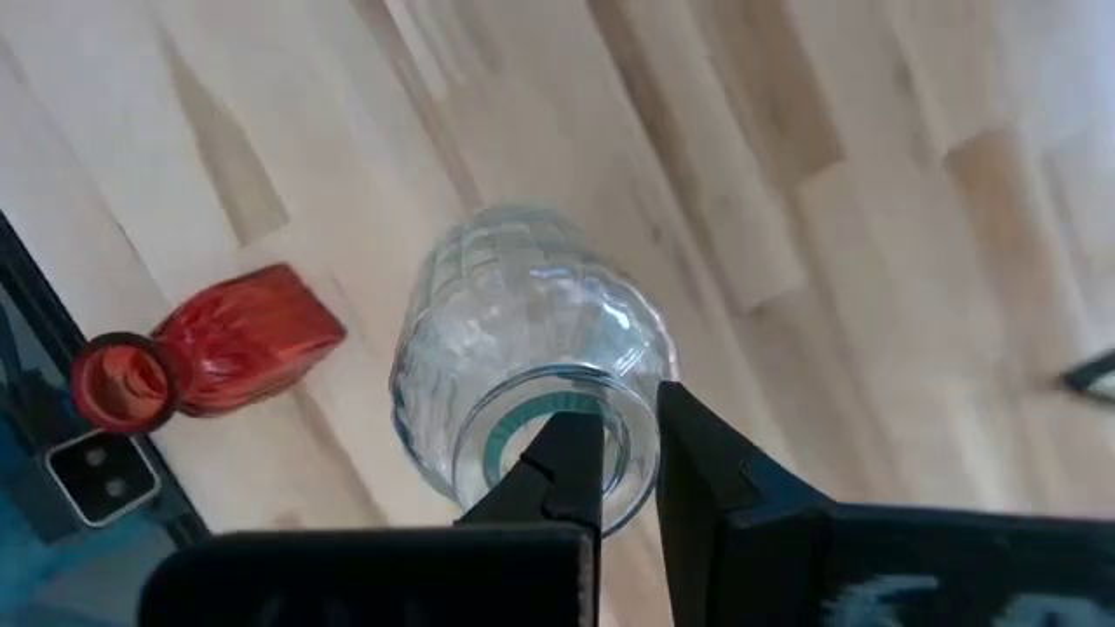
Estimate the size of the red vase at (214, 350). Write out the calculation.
Actual span ≈ 11.5 cm
Endpoints: (77, 406), (324, 307)
Apparent span = √((324 − 77)² + (406 − 307)²) = 266 px
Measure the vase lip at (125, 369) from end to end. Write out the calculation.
Actual span ≈ 3.5 cm
Endpoints: (125, 331), (125, 432)
Apparent span = 432 − 331 = 101 px
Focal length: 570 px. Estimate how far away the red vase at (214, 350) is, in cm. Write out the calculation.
Distance = focal length × actual span / apparent span = 570 × 11.5 / 266 = 24.6 cm
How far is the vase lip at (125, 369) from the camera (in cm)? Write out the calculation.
Distance = focal length × actual span / apparent span = 570 × 3.5 / 101 = 19.8 cm
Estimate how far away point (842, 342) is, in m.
0.301
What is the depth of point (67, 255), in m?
0.294
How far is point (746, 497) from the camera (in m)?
0.065
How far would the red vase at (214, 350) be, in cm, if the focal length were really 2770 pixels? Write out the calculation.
Distance = focal length × actual span / apparent span = 2770 × 11.5 / 266 = 119.8 cm
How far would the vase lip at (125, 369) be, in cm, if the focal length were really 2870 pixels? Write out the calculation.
Distance = focal length × actual span / apparent span = 2870 × 3.5 / 101 = 99.5 cm
